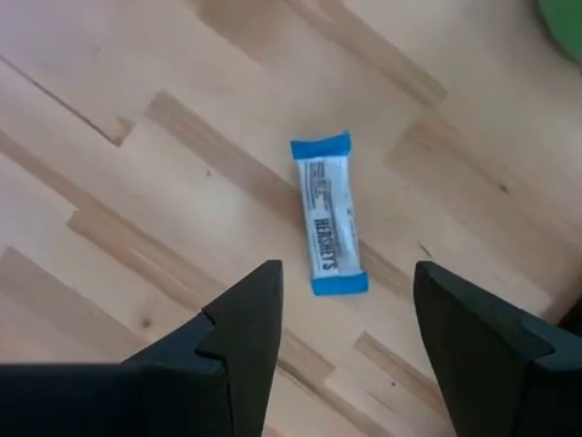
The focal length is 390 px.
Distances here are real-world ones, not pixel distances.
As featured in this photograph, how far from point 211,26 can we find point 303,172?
0.328 feet

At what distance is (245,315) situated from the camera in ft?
0.25

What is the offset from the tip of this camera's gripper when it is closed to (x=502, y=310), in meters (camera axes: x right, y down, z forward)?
(0.021, 0.000, -0.036)

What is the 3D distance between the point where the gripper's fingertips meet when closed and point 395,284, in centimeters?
14.4

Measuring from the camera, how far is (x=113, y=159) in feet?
0.79

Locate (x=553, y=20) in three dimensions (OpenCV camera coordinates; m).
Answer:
(0.140, -0.106, 0.198)

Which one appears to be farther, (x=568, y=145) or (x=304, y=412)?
(x=304, y=412)

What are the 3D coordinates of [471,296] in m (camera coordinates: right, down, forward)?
(0.037, 0.016, 0.079)

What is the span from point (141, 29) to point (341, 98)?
12.2cm

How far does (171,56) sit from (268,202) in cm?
10.1

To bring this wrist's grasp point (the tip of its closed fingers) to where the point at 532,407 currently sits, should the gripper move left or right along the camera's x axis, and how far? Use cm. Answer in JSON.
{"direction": "right", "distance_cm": 1.7}

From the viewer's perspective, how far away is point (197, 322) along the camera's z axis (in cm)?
7.3

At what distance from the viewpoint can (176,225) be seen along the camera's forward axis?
245mm

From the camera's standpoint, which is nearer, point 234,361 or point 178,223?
point 234,361

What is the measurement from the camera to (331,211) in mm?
222

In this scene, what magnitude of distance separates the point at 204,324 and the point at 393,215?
0.18m

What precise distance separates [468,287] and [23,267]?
264mm

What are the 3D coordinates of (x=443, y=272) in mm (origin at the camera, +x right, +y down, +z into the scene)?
(36, 13, 92)

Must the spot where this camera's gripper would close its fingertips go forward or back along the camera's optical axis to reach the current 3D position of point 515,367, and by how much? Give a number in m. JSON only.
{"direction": "back", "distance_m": 0.049}

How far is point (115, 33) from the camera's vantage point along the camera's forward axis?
0.23 metres

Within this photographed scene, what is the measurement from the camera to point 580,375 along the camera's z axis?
0.151 feet

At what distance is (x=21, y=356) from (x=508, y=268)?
12.25 inches

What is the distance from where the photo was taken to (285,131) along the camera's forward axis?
0.768 ft

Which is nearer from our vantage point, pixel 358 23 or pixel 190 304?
pixel 358 23

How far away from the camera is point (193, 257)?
0.810ft
